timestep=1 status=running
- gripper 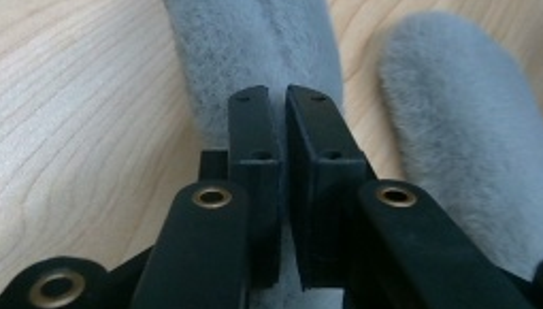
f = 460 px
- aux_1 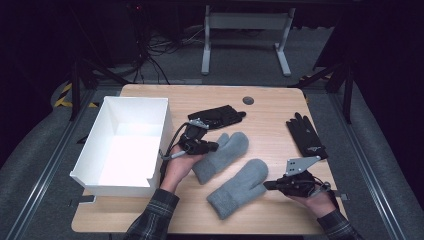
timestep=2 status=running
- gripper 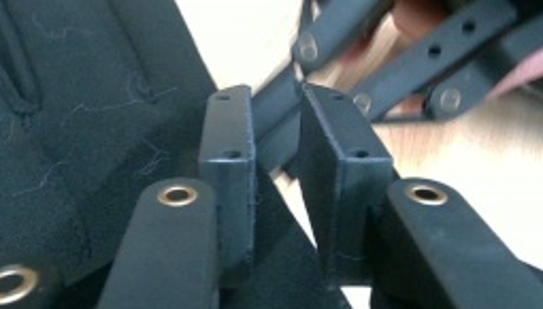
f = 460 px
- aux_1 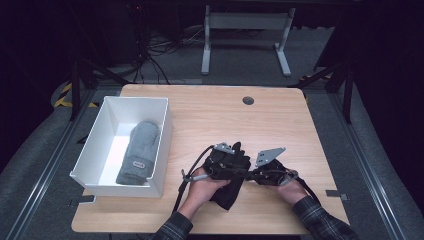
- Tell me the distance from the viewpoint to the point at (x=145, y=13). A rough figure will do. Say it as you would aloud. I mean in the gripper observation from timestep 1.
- twenty centimetres
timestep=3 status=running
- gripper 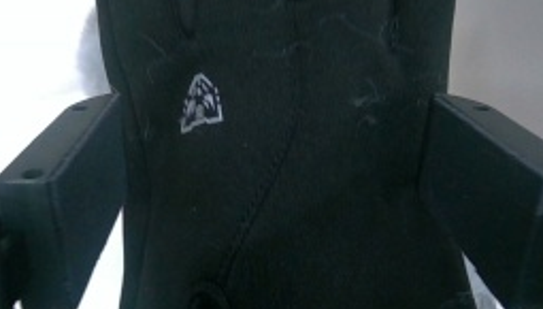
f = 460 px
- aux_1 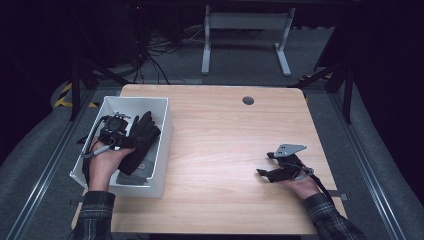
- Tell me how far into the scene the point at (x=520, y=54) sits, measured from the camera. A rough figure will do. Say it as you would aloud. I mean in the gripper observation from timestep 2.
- eleven centimetres
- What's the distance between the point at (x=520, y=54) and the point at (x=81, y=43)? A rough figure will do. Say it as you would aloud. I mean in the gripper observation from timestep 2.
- fifteen centimetres
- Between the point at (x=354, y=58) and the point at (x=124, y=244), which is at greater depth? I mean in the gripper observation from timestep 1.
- the point at (x=354, y=58)
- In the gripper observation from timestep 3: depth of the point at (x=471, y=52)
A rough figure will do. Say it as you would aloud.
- twenty-two centimetres
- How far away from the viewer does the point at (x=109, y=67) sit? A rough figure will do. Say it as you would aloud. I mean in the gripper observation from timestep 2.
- seventeen centimetres
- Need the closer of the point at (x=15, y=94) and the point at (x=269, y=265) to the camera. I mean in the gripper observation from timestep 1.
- the point at (x=269, y=265)
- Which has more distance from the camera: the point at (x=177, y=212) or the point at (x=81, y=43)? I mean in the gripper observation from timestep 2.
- the point at (x=81, y=43)
